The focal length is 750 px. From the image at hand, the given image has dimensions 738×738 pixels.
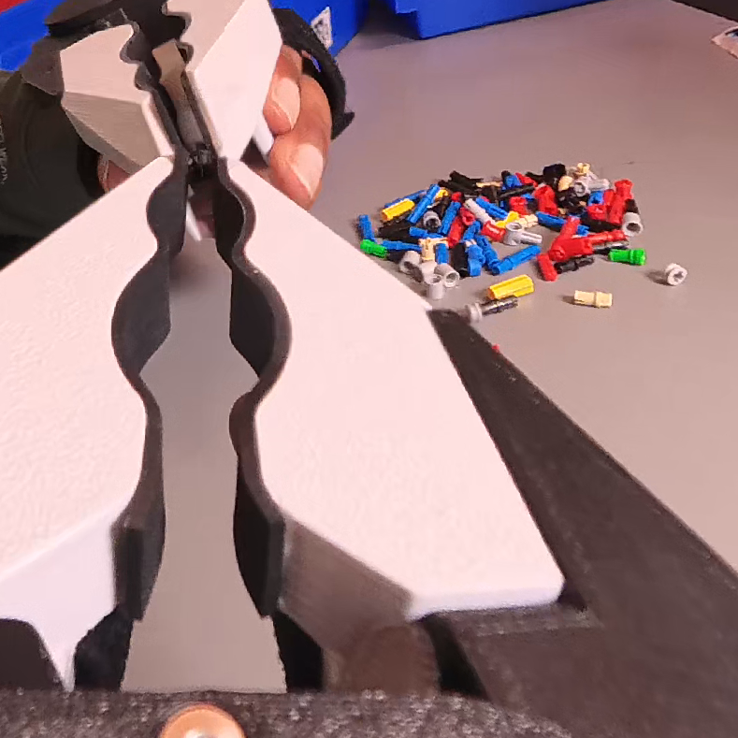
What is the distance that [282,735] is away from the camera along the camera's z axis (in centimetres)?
5.6

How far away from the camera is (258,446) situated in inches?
3.07

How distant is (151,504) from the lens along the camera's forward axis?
73mm

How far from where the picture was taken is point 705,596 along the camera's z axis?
76 mm

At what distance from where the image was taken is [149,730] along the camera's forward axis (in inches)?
2.13

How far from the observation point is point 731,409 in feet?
0.88
